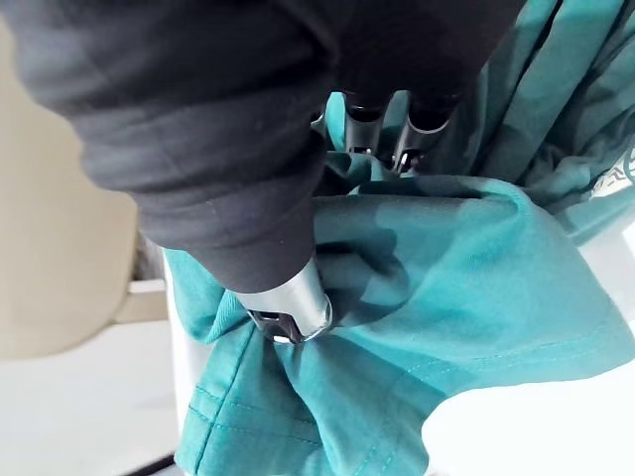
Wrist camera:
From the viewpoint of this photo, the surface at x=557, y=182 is 11.8 cm away.
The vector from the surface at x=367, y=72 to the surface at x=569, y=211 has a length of 10.2 cm.
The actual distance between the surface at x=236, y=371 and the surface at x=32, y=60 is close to 10.1 cm.
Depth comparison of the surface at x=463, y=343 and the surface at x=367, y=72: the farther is the surface at x=463, y=343.
